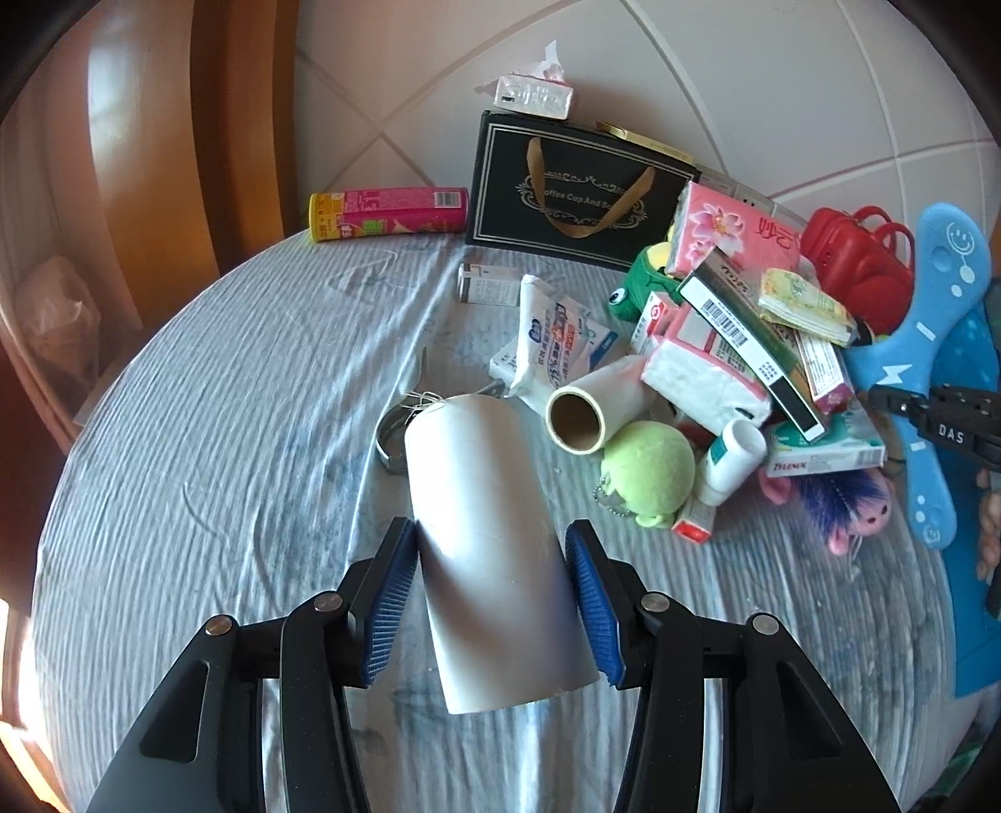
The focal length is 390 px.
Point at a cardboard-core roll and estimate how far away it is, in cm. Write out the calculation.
Location: (595, 406)
Endpoints: (587, 373), (616, 433)
Apparent span = √((616 − 587)² + (433 − 373)²) = 67 px
Real span ≈ 4.3 cm
Depth = focal length × real span / apparent span = 390 × 4.3 / 67 = 25.0 cm
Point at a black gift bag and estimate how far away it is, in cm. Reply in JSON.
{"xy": [576, 187], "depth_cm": 39.8}
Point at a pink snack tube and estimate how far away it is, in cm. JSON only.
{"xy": [388, 212], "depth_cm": 42.2}
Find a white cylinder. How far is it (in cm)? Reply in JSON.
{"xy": [488, 538], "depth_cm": 10.3}
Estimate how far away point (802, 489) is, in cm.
28.9
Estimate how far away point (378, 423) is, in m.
0.250
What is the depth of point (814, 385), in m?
0.184
